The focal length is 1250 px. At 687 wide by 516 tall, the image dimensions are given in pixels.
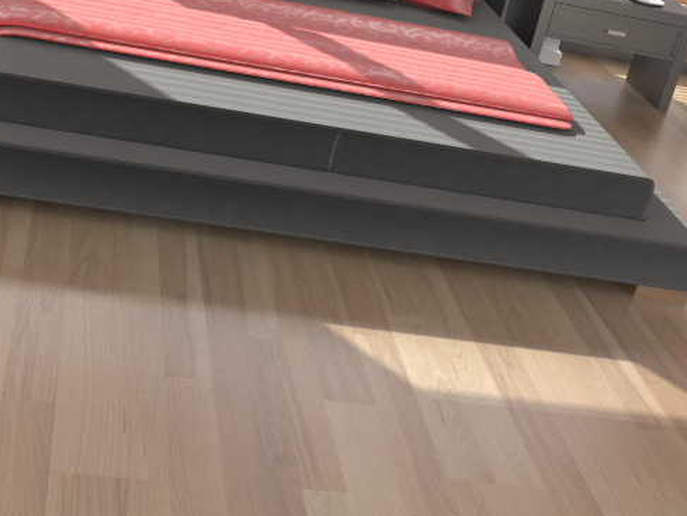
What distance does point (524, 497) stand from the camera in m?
2.48

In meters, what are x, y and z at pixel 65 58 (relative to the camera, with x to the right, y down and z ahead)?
(-0.74, -0.53, 3.31)

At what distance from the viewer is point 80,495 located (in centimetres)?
217

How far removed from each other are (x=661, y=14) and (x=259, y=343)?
3.16 meters

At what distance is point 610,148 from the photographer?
3.69 metres

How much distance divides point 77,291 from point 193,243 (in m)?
0.44

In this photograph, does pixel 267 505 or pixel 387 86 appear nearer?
pixel 267 505

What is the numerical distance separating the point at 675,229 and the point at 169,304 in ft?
4.97

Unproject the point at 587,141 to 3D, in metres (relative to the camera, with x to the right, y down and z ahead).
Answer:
(0.73, -0.35, 3.70)

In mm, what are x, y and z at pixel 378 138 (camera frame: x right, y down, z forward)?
(94, -318, 3324)

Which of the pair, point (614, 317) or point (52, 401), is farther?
point (614, 317)

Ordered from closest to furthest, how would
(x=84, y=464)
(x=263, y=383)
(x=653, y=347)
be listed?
(x=84, y=464), (x=263, y=383), (x=653, y=347)

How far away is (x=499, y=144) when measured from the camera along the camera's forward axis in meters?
3.48

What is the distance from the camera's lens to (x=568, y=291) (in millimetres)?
3451

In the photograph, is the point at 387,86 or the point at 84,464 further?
the point at 387,86

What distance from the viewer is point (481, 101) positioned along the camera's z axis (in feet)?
12.1

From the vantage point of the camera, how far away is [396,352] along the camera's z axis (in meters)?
2.91

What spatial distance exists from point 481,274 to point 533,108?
0.62 metres

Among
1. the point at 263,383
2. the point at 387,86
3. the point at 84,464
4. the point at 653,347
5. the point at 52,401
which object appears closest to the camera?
the point at 84,464

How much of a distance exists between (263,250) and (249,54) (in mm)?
648

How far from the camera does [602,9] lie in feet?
17.1

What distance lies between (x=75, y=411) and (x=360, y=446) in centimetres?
57

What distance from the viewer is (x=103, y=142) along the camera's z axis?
124 inches
